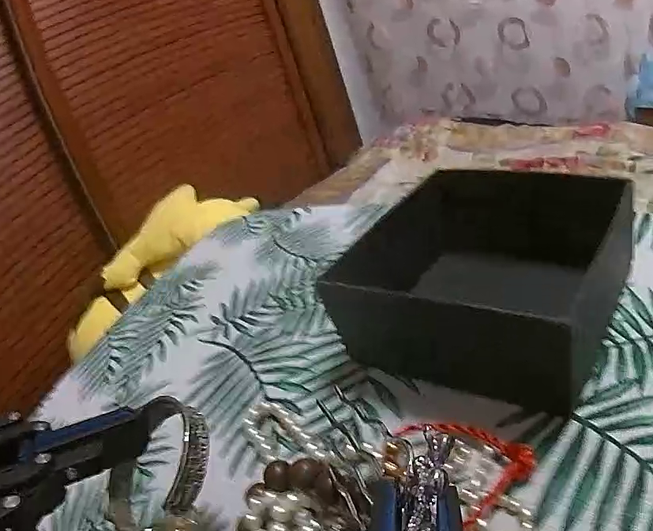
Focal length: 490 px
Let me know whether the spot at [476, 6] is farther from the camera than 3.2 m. No.
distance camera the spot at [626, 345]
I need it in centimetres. 20.3 cm.
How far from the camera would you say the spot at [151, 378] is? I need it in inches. 13.5 in.
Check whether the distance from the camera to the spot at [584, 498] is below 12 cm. No.
